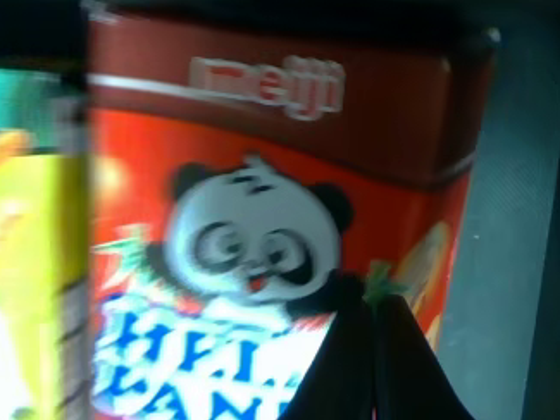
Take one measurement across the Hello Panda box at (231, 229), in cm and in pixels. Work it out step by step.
Actual span ≈ 6.4 cm
Edges: (93, 229), (457, 229)
Span in the image = 457 - 93 = 364 px
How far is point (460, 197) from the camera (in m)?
0.103
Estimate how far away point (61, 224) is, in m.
0.112
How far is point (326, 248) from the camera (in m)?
0.093
